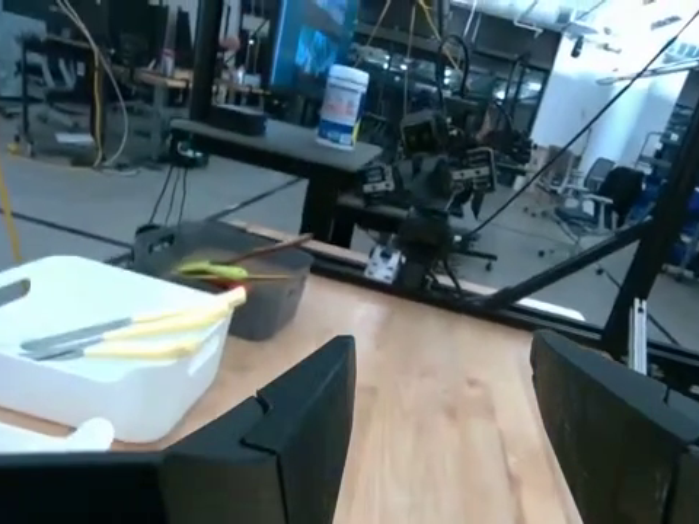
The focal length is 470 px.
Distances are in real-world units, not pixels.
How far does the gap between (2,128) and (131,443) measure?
524.1 cm

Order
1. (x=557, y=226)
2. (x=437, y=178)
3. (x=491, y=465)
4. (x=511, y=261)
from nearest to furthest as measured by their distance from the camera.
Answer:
1. (x=491, y=465)
2. (x=437, y=178)
3. (x=511, y=261)
4. (x=557, y=226)

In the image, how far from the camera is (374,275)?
0.804 meters

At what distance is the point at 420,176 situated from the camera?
1.936 feet

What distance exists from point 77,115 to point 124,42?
0.805m

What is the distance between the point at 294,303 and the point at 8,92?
524.3cm

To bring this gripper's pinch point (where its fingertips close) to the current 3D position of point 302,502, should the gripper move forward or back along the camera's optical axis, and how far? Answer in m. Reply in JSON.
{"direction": "back", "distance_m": 0.039}

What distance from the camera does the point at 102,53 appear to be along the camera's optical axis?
4440 millimetres

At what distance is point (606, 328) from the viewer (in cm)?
75.4

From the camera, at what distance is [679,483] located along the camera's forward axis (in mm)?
54

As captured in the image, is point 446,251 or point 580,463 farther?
point 446,251

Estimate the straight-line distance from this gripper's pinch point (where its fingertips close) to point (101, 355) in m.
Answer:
0.370

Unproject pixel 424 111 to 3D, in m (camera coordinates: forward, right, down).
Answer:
(0.607, 0.098, -0.196)

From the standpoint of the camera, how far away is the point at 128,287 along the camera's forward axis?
1.612 ft

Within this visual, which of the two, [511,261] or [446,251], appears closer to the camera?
[446,251]

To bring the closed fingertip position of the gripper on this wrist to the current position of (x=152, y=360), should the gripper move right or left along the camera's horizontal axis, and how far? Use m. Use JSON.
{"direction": "left", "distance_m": 0.171}

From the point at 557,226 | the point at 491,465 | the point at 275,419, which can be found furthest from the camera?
the point at 557,226

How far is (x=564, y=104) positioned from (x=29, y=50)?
16.232ft

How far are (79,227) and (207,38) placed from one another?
227.9 centimetres

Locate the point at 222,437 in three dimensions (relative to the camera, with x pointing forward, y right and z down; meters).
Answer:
(0.063, -0.017, 0.023)

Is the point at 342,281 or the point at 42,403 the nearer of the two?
the point at 42,403

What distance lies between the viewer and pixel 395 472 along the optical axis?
41.1cm

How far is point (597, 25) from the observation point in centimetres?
443.9

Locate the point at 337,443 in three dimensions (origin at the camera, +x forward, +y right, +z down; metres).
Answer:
(0.088, -0.002, 0.034)

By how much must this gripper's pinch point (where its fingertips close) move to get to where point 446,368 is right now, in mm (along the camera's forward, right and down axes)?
(488, 104, 117)

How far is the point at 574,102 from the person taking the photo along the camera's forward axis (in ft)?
14.613

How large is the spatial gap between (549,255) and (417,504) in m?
4.467
